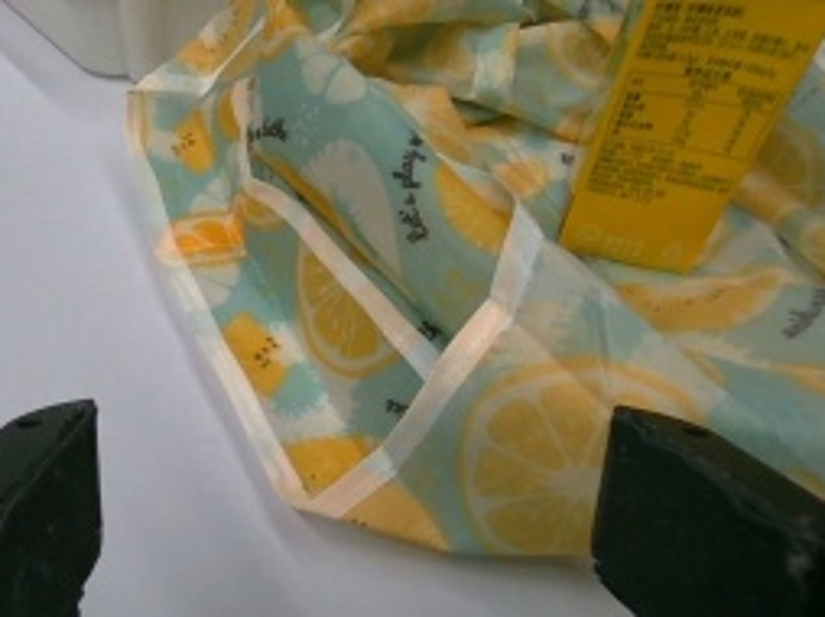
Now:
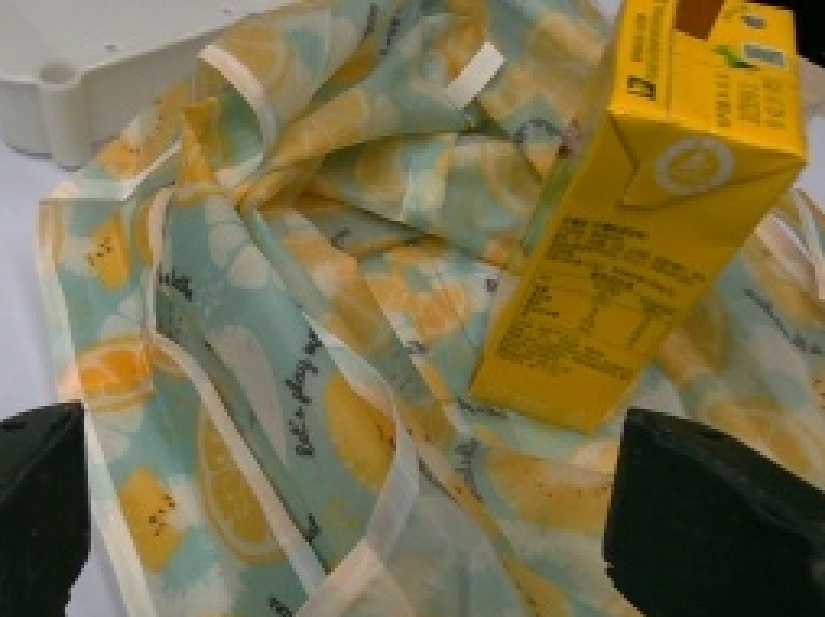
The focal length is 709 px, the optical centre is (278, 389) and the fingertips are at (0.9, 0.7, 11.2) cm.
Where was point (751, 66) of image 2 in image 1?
out of view
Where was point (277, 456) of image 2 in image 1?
[385, 260]
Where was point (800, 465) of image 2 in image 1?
out of view
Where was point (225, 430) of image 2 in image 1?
[328, 255]
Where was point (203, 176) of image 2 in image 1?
[290, 23]
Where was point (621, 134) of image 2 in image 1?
out of view
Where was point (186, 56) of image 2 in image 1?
out of view
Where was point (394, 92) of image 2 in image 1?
out of view
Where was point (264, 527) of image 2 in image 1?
[375, 336]
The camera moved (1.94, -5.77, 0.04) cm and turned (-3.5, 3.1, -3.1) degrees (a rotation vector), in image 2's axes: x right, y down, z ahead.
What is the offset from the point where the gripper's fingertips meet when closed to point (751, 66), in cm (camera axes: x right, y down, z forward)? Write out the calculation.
Match in image 1: out of view, so can't triangulate
Depth by eye ≈ 15.6 cm
Right of the camera = (x - centre x) × depth / focal length = (751 - 278) × 15.6 / 709 = 10.4 cm
Down from the camera = (y - centre y) × depth / focal length = (66 - 389) × 15.6 / 709 = -7.1 cm
From the fingertips = (right, down, depth) - fingertips = (10.4, -7.1, 15.6) - (0.9, 0.7, 11.2) = (9.5, -7.8, 4.4) cm
Between the fingers? no
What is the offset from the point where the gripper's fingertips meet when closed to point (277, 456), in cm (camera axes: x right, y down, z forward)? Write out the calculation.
Match in image 1: (385, 260)
Lens distortion: small
With the camera's turn undone = (385, 260) rotated by (3.5, -3.1, 3.1) degrees = (355, 221)
Disparity in y = 221 - 456 = -235 px
Pixels from centre = 221 - 389 = -168 px
Depth = (focal length × move down - pixels from centre × move ahead) / disparity = (709 × (-5.77) - (-168) × 0.04) / (-235) = (-4090.93 - (-6.72)) / (-235) = -4084.21 / (-235) = 17.4 cm
Right of the camera = (x - centre x) × depth / focal length = (277 - 278) × 17.4 / 709 = 0.0 cm
Down from the camera = (y - centre y) × depth / focal length = (456 - 389) × 17.4 / 709 = 1.6 cm
From the fingertips = (right, down, depth) - fingertips = (0.0, 1.6, 17.4) - (0.9, 0.7, 11.2) = (-0.9, 0.9, 6.2) cm
Between the fingers? no
